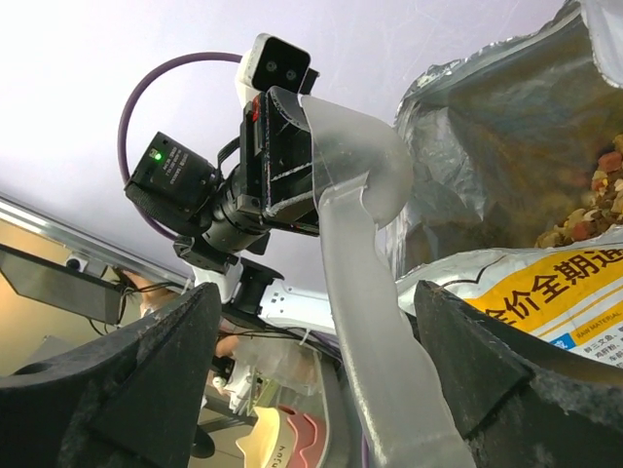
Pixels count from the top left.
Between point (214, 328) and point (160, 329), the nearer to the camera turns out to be point (160, 329).
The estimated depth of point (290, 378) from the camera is 90.7 centimetres.
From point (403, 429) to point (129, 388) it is 7.1 centimetres.
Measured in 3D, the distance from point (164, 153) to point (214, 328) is 22.3 centimetres.
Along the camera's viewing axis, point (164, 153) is 33.0 centimetres out.
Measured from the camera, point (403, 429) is 11.2 centimetres away.
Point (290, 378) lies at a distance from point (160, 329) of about 85.8 centimetres.
